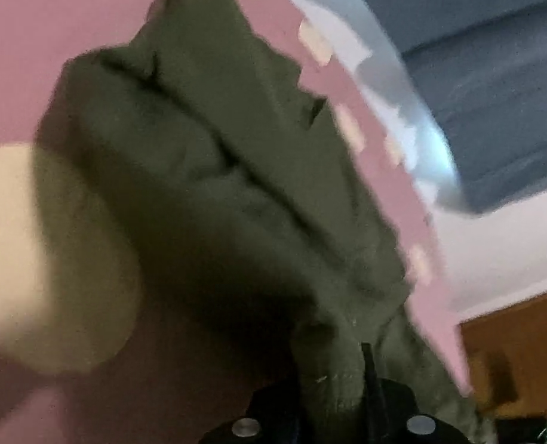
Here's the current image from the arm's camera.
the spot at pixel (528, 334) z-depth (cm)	192.5
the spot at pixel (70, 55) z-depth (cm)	19.7
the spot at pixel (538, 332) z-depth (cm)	188.6
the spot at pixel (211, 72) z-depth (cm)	26.2
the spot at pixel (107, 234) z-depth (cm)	17.2
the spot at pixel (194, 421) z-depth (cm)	16.9
